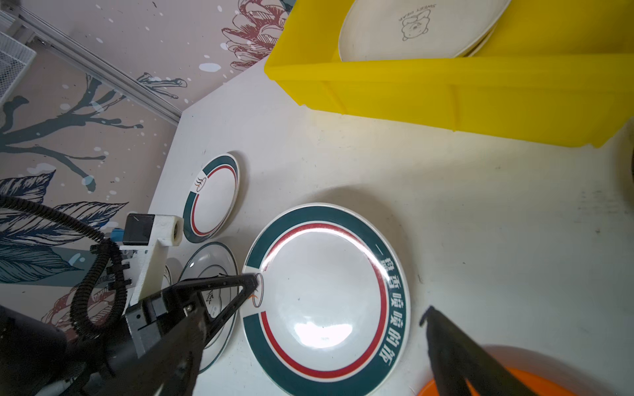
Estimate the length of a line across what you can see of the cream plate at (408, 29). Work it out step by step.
Actual size ≈ 18.5 cm
Edge pixels: (340, 30), (490, 30)
Apparent size = 490 - 340 = 150 px
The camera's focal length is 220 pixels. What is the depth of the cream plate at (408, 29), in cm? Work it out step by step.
Depth = focal length × actual size / apparent size = 220 × 18.5 / 150 = 27.1 cm
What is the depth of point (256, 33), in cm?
53.0
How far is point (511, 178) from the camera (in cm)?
20.2
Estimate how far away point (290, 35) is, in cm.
33.0
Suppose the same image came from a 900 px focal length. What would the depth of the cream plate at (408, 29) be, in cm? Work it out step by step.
Depth = focal length × actual size / apparent size = 900 × 18.5 / 150 = 111.0 cm
